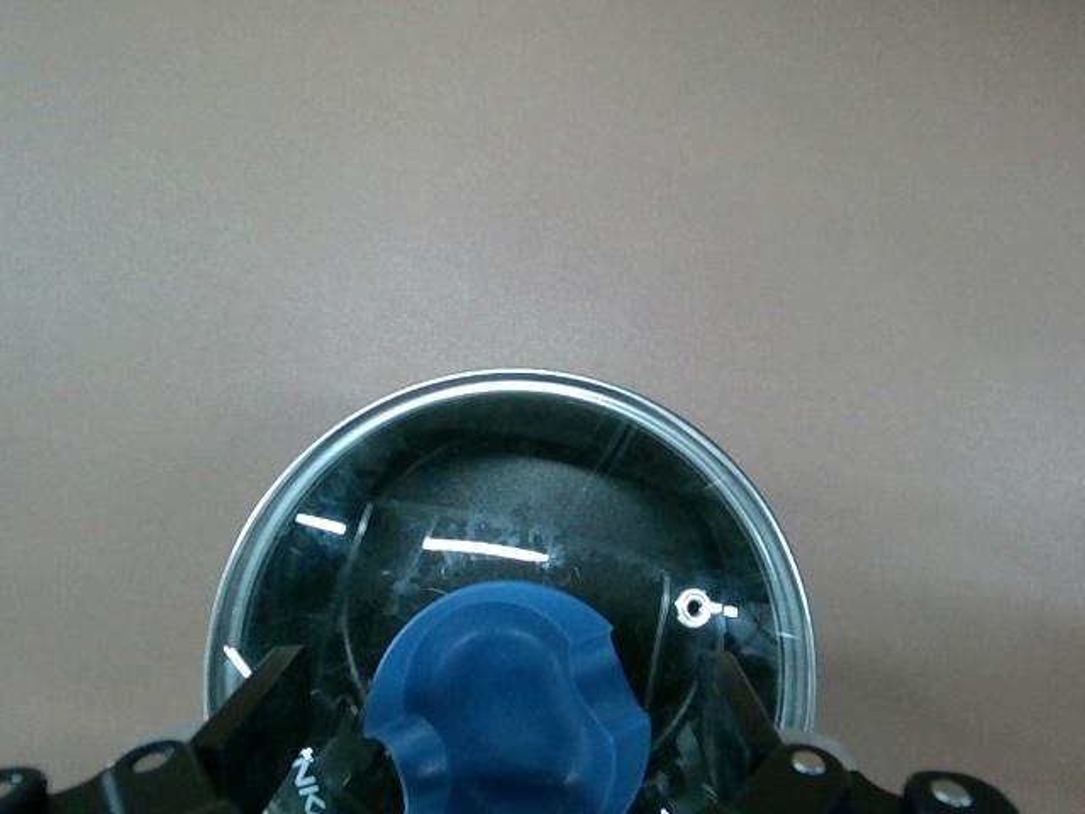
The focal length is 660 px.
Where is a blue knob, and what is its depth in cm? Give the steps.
Location: (502, 708)
Edges: (368, 697), (633, 697)
Size in the image = 633 − 368 = 265 px
Physical size ≈ 5.7 cm
Distance from the camera = focal length × physical size / size in the image = 660 × 5.7 / 265 = 14.2 cm
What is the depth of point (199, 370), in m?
0.279
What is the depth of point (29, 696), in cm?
26.5
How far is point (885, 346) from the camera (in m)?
0.286
